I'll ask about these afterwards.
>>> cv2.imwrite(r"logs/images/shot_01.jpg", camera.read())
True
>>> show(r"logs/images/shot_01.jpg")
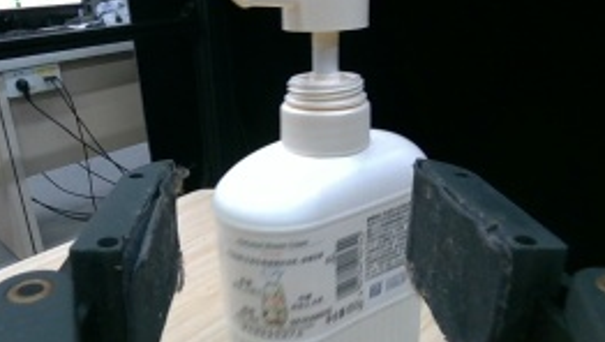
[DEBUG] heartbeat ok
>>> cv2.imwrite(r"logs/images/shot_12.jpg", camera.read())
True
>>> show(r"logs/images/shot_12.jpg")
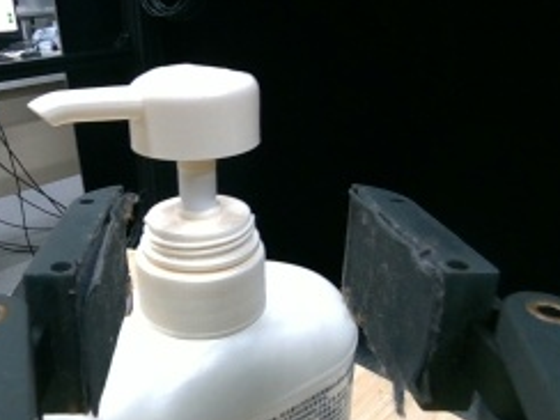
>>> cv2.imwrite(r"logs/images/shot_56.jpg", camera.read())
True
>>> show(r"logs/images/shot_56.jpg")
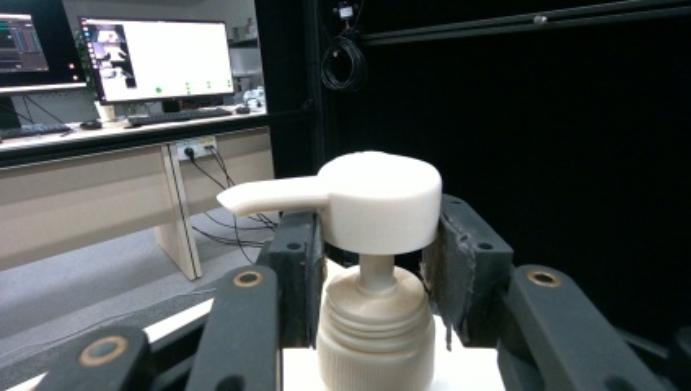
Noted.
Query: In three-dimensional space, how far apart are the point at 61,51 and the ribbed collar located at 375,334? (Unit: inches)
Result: They're about 79.4 inches apart.
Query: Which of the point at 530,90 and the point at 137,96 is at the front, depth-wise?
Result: Pretty sure it's the point at 530,90.
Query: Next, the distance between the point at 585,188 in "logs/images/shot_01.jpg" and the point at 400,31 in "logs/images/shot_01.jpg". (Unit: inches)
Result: I'd say 19.5 inches.
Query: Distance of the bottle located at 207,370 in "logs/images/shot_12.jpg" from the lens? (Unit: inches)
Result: The camera is 5.0 inches from the bottle located at 207,370 in "logs/images/shot_12.jpg".
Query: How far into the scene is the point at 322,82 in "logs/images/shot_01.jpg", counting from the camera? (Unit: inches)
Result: The depth is 7.7 inches.
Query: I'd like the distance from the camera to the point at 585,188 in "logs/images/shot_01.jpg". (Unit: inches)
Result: Approximately 40.6 inches.
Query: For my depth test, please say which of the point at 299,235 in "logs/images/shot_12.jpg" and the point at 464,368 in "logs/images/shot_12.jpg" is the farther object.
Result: I think the point at 299,235 in "logs/images/shot_12.jpg".
